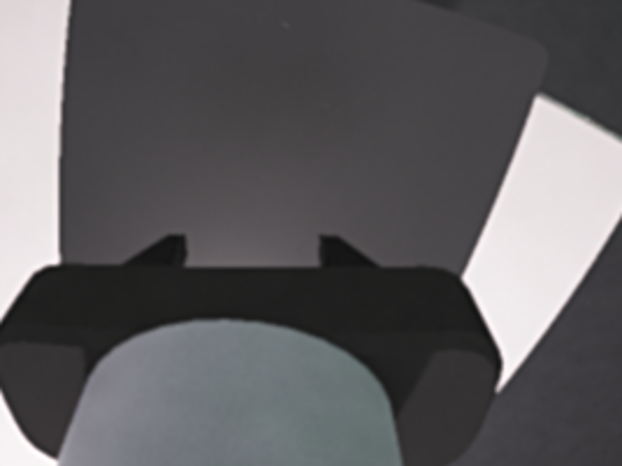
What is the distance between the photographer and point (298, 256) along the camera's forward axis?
282mm

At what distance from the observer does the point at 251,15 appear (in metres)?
0.22

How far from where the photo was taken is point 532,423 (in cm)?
130.9

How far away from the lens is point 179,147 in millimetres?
248

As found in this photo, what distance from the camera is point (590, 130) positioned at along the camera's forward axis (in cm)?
24.7

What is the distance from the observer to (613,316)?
1.12 metres

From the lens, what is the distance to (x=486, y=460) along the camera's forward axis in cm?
138.9

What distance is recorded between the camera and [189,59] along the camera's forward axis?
0.742ft

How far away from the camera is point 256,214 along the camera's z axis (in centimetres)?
26.8
